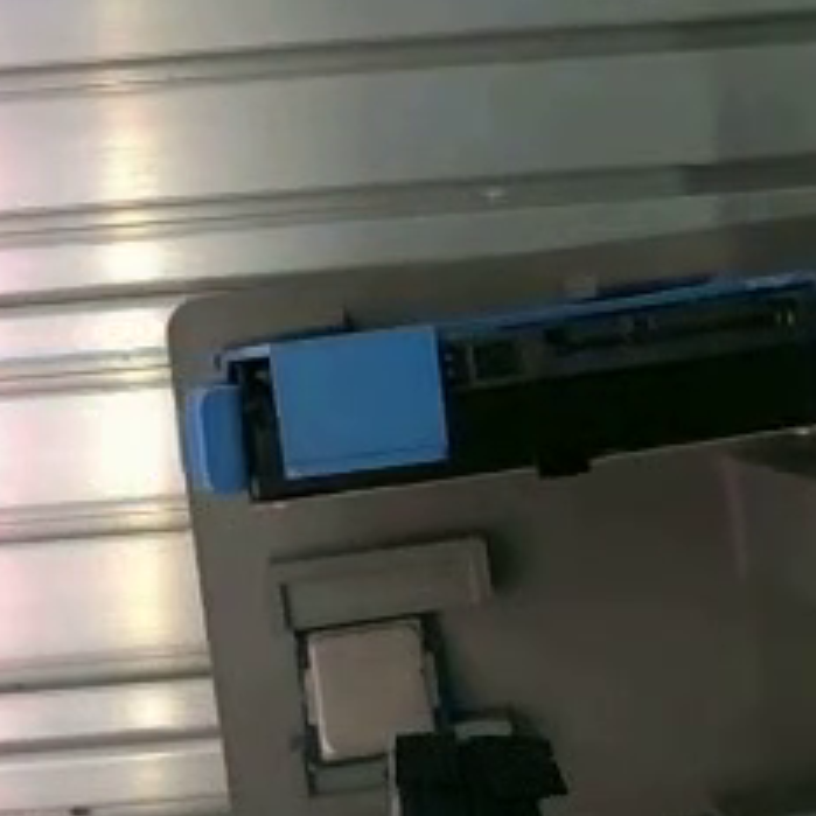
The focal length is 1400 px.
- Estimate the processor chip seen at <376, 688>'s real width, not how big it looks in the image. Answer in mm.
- Just about 33 millimetres.
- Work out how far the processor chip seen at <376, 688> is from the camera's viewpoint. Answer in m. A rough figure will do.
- Roughly 0.36 metres.
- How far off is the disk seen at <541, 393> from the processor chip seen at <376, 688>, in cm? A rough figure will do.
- approx 16 centimetres
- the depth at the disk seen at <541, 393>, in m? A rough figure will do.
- Somewhere near 0.22 metres.
